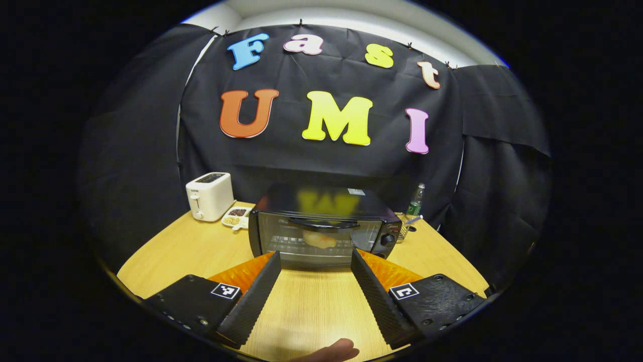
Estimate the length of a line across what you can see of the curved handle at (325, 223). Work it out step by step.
Physical size ≈ 12.6 cm
Edge pixels: (289, 221), (357, 226)
Size in the image = √((357 − 289)² + (226 − 221)²) = 68 px
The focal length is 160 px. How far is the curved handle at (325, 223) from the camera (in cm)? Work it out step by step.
Distance = focal length × physical size / size in the image = 160 × 12.6 / 68 = 29.6 cm
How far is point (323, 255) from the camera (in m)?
0.334
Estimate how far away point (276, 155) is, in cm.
70.8
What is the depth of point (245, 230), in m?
0.474
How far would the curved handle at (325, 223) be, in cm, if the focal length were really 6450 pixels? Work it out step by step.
Distance = focal length × physical size / size in the image = 6450 × 12.6 / 68 = 1195.1 cm
